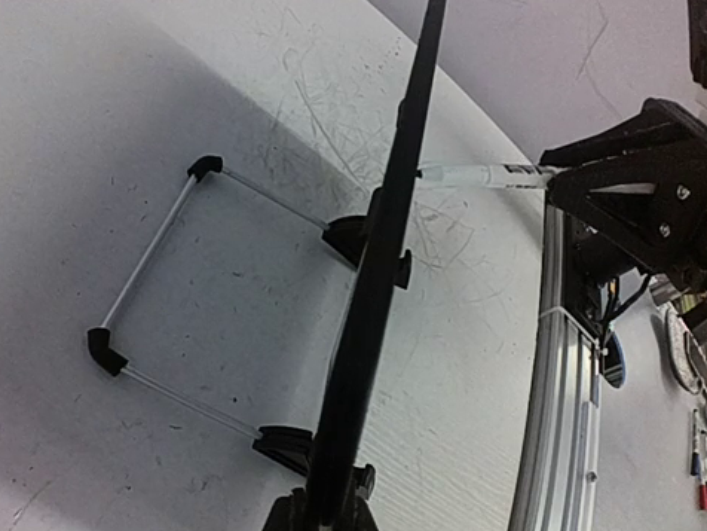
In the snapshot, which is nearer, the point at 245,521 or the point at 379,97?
the point at 245,521

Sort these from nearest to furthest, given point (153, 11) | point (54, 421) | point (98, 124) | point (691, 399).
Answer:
point (54, 421) < point (98, 124) < point (153, 11) < point (691, 399)

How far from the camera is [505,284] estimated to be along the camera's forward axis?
0.495 meters

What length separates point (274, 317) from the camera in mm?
306

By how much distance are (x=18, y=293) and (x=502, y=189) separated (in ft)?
1.707

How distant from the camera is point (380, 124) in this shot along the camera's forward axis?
48.1 centimetres

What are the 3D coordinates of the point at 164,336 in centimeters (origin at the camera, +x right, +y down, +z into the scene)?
(-10.1, 3.8, 25.5)

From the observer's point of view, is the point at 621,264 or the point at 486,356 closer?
the point at 486,356

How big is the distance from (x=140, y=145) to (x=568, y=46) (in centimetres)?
56.2

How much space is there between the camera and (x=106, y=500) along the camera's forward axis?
198 mm

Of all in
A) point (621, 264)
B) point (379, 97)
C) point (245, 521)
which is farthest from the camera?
point (621, 264)

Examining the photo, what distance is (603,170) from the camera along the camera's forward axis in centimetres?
20.2

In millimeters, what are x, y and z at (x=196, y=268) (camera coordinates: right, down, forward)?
(-92, 2, 286)

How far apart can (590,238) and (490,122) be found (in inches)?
8.31

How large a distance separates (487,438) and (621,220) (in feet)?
0.744

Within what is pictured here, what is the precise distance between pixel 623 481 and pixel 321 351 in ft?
1.299

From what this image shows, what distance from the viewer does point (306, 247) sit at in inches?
13.70

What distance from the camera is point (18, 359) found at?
20.0 centimetres

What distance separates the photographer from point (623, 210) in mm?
221

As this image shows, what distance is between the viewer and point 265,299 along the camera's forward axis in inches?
12.12

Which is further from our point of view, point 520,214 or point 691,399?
point 691,399

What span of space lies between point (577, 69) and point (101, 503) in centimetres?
70.0

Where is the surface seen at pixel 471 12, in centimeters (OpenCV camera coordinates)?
(16.2, -33.7, 60.9)
